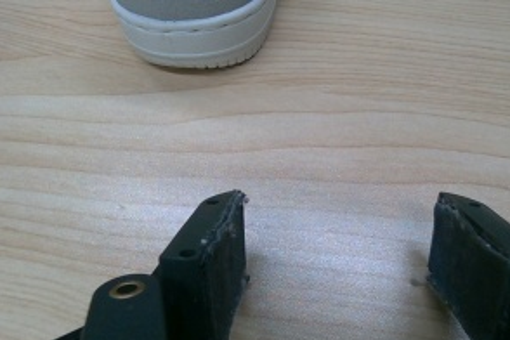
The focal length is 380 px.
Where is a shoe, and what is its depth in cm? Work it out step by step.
Position in the image: (184, 33)
Opposite edges: (125, 33), (266, 33)
Size in the image = 266 - 125 = 141 px
True size: about 5.1 cm
Distance from the camera = focal length * true size / size in the image = 380 * 5.1 / 141 = 13.7 cm
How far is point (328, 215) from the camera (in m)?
0.117
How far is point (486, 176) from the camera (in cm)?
12.5
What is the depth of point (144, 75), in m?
0.146
